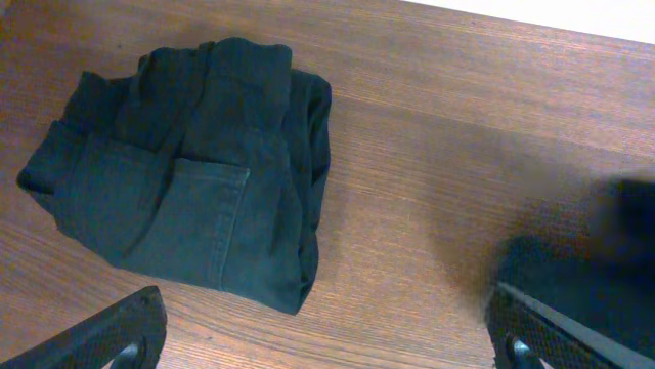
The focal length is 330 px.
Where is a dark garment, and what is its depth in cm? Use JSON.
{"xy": [174, 173], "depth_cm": 25.4}
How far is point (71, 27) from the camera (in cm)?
40.2
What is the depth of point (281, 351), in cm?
30.5
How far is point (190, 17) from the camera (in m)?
0.404
